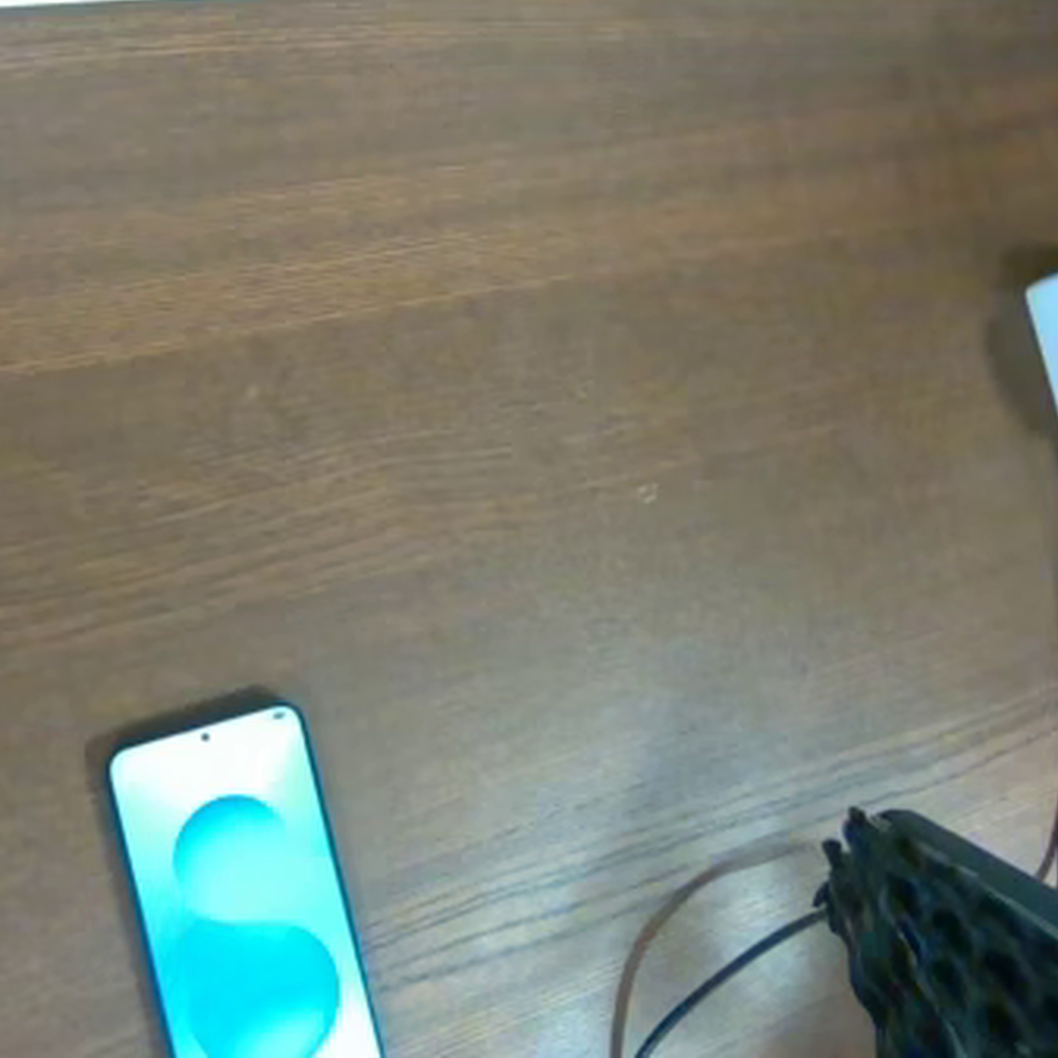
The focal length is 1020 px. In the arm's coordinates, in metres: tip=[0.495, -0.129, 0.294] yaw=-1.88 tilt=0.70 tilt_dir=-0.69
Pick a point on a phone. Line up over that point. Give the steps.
Phone: at (249, 933)
Where the gripper would land: (138, 729)
Gap right in the image: about 0.043 m
Gap up in the image: about -0.072 m
Image right, in the arm's axes = (cos(yaw), sin(yaw)) = (cos(-1.88), sin(-1.88)) = (-0.304, -0.953)
Image up, in the arm's axes = (-sin(yaw), cos(yaw)) = (0.953, -0.304)
Move = gap right * image right + gap up * image up = 0.043 * (-0.304, -0.953) + (-0.072) * (0.953, -0.304) = (-0.082, -0.019) m
Target = tip + move = (0.495, -0.129) + (-0.082, -0.019) = (0.413, -0.148) m
Length of the move = sqrt((-0.082)^2 + (-0.019)^2) = 0.084 m
Lined up before the move (within 0.02 m)? 0.084 >= 0.02, so no
